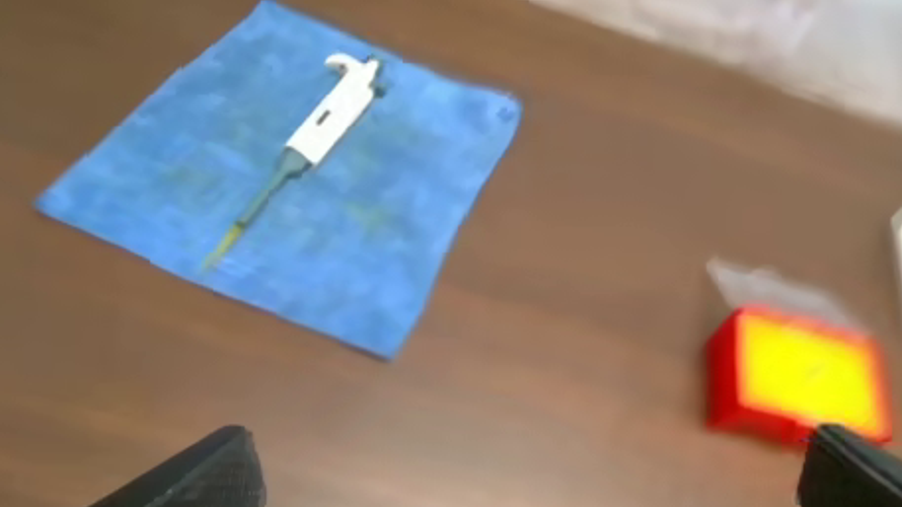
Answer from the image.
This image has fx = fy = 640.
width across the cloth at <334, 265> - 29.2 centimeters.
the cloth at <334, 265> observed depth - 50.6 centimeters.
